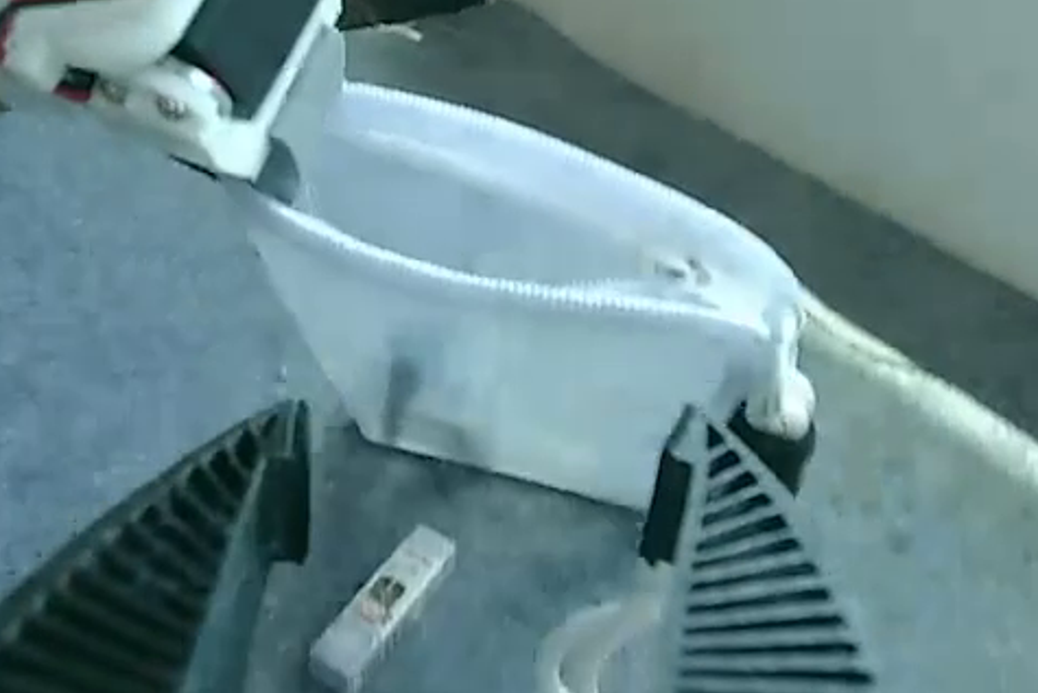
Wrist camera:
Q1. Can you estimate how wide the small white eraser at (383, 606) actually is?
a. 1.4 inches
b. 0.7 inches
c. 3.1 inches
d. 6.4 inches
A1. b

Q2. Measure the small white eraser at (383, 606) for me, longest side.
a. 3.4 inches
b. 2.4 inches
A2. b

